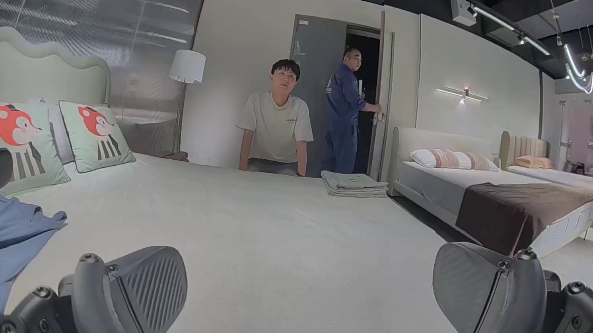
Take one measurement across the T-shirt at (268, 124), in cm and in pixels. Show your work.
True span ≈ 50.1 cm
Endpoints: (238, 120), (312, 132)
Apparent span = √((312 - 238)² + (132 - 120)²) = 75 px
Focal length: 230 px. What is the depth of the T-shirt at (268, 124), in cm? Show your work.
Distance from the camera = focal length · true span / apparent span = 230 · 50.1 / 75 = 153.6 cm
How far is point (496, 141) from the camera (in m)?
3.199
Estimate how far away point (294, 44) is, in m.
2.810
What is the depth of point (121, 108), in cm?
148.8
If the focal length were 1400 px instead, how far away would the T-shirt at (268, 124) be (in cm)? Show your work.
Distance from the camera = focal length · true span / apparent span = 1400 · 50.1 / 75 = 935.2 cm
